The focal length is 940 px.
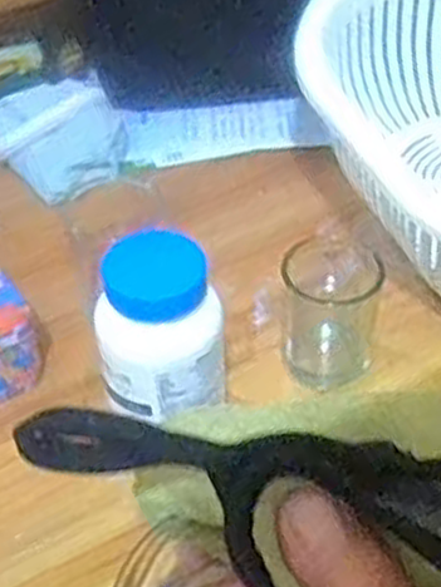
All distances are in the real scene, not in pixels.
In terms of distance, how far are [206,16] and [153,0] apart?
0.039m

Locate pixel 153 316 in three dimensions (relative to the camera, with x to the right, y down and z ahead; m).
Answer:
(-0.030, 0.011, 0.427)

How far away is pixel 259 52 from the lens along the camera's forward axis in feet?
2.269

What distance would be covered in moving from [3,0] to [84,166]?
11.6 centimetres

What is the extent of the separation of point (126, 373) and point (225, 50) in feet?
1.064

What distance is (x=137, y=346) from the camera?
17.40 inches

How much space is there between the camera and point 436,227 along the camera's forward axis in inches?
17.96

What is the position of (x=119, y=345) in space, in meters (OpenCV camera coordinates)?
(-0.047, 0.025, 0.442)

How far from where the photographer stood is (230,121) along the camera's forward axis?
687mm

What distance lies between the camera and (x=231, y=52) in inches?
27.12

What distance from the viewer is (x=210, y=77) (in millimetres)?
693

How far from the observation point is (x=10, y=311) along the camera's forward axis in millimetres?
489

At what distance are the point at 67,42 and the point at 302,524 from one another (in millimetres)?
537

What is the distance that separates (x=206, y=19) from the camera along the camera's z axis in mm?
673

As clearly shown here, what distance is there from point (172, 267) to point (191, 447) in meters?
0.201

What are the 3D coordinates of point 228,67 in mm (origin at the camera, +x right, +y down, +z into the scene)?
(5, -161, 693)

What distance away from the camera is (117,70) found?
673 millimetres

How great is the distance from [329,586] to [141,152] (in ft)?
1.526
